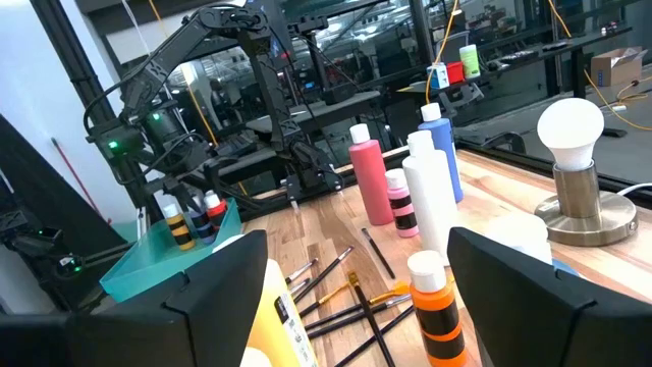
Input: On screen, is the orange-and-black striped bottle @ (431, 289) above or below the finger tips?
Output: In the picture, the orange-and-black striped bottle @ (431, 289) is below the finger tips.
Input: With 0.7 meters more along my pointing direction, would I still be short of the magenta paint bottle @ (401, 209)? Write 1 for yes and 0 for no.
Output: 0
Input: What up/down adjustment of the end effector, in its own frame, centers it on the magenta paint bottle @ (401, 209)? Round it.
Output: The up/down move of the end effector in its own frame that lines it up with the magenta paint bottle @ (401, 209) is 14 centimeters down.
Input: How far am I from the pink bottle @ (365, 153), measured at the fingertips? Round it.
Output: 41 centimeters from the fingertips.
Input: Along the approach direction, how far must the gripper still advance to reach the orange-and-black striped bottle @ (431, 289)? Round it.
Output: I'd say 11 centimeters.
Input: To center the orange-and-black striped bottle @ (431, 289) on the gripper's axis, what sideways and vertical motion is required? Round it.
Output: Go 6 centimeters to the right and 11 centimeters down.
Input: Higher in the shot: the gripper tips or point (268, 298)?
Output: The gripper tips are higher in the shot.
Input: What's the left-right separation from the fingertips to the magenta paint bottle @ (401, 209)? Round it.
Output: From here, 9 centimeters to the right.
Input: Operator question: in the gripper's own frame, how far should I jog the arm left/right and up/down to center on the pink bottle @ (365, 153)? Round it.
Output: Aligning the claw with the pink bottle @ (365, 153) in the gripper's frame takes 4 centimeters to the right and 8 centimeters down.
